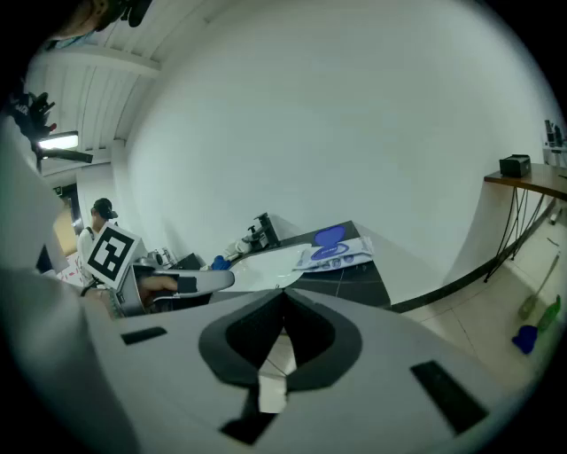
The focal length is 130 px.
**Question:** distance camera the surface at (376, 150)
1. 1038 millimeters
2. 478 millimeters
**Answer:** 2. 478 millimeters

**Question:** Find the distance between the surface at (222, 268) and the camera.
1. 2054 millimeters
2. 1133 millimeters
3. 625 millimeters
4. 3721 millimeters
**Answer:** 3. 625 millimeters

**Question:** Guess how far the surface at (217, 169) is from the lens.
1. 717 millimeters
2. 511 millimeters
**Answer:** 1. 717 millimeters

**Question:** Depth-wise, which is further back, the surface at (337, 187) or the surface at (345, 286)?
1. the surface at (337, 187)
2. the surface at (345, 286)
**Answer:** 1. the surface at (337, 187)

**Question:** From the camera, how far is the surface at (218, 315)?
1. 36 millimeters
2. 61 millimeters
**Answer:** 2. 61 millimeters

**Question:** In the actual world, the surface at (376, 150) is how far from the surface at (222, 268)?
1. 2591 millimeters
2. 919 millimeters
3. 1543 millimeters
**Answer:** 2. 919 millimeters

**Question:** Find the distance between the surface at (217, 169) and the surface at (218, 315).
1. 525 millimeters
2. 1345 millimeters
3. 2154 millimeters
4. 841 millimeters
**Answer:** 4. 841 millimeters

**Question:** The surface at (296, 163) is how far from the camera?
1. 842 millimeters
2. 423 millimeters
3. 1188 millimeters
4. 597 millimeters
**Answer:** 4. 597 millimeters

